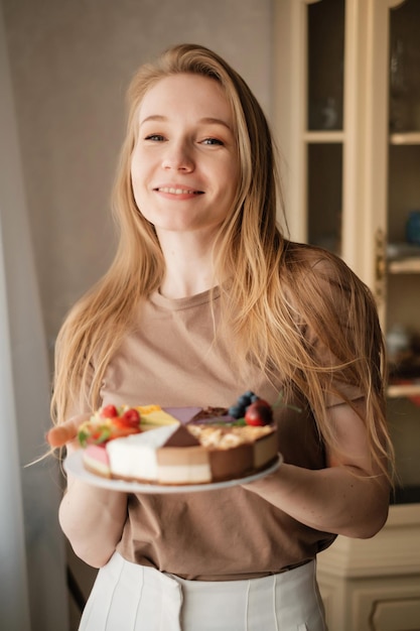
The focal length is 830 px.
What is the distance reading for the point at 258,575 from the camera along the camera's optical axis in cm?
130

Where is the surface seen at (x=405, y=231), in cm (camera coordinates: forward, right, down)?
(257, 60, -26)

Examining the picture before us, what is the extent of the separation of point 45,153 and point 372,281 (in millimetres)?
1068

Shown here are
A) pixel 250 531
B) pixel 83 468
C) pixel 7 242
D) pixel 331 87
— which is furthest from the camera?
pixel 331 87

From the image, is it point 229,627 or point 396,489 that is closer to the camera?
point 229,627

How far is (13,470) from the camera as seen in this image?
6.68 feet

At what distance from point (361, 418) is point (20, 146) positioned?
160 cm

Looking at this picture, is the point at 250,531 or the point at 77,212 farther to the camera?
the point at 77,212

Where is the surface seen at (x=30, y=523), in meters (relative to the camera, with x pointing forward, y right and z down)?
(2.23, -0.48, 0.56)

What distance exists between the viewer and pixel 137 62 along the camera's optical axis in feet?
8.58

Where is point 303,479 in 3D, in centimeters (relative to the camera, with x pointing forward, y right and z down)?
(116, 13, 23)

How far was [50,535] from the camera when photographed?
2279 millimetres

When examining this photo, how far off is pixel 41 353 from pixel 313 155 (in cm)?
103

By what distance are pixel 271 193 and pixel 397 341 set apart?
1.27 meters

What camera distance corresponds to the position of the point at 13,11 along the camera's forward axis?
2486mm

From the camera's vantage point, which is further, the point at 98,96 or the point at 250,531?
the point at 98,96

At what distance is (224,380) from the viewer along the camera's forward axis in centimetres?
131

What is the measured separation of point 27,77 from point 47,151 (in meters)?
0.23

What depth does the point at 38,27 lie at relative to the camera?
8.23 ft

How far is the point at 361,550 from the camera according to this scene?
2490 millimetres

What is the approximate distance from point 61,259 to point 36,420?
57cm

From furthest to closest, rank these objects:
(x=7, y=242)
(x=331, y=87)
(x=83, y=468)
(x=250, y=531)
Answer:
(x=331, y=87), (x=7, y=242), (x=250, y=531), (x=83, y=468)

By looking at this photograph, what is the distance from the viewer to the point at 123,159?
1.52 m
